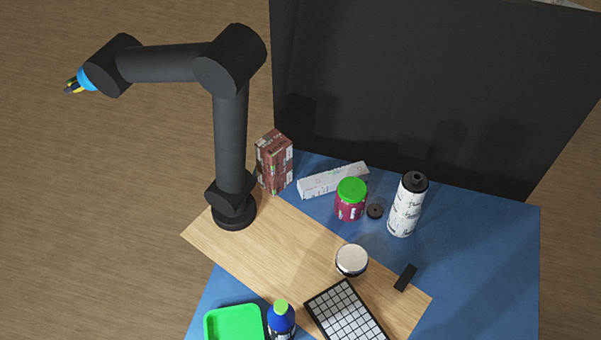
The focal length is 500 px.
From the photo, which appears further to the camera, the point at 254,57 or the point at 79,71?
the point at 79,71

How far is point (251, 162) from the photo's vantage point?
249.9cm

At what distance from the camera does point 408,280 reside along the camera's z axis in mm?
1277

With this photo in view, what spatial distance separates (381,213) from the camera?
1.385 m

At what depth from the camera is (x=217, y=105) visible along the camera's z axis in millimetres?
968

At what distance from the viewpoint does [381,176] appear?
58.19 inches

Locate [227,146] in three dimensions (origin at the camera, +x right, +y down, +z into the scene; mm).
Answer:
(-156, -51, 1073)

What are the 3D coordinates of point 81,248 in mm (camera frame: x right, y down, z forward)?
(-963, 348, 2217)

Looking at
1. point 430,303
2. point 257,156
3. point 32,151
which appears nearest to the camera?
point 430,303

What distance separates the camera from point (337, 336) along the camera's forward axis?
1192mm

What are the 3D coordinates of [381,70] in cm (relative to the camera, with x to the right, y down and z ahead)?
(21.6, -26.5, 134.1)

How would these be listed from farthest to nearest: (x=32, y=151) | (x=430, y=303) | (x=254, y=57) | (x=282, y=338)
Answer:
(x=32, y=151)
(x=430, y=303)
(x=282, y=338)
(x=254, y=57)

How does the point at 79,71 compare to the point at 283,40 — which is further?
the point at 283,40

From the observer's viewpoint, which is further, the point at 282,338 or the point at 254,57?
the point at 282,338

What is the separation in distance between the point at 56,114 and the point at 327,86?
1.831 m

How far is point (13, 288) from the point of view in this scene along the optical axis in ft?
6.918

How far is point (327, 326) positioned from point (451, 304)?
0.320 metres

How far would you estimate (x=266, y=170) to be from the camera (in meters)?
1.354

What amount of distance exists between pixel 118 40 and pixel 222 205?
1.530 feet

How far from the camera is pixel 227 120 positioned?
3.263ft

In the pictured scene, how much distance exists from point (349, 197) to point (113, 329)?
1267mm

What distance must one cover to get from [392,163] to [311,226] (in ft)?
1.370

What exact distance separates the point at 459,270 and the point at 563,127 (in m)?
0.465
